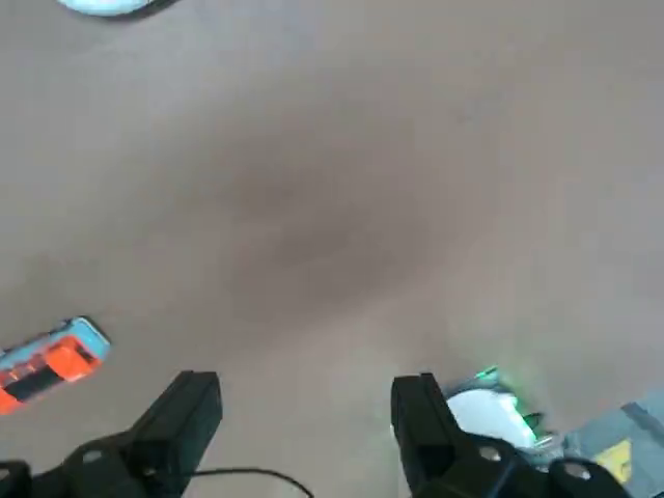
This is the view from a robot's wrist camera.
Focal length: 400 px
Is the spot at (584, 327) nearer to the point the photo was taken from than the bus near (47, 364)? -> no
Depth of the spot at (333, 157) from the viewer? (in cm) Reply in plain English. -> Roughly 44.2 cm.
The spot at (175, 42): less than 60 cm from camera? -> yes
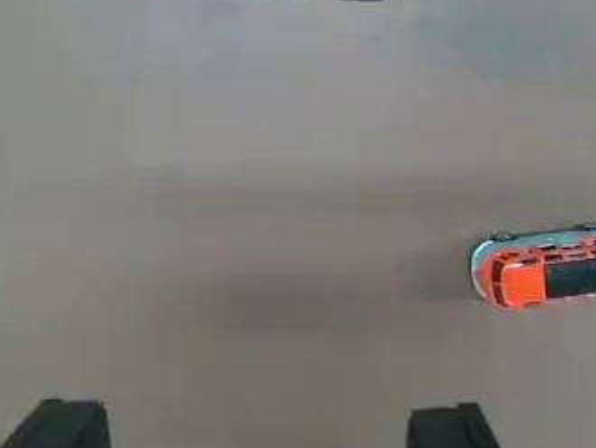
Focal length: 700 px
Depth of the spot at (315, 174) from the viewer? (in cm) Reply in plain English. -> Roughly 55.4 cm.
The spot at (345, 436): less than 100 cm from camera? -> yes
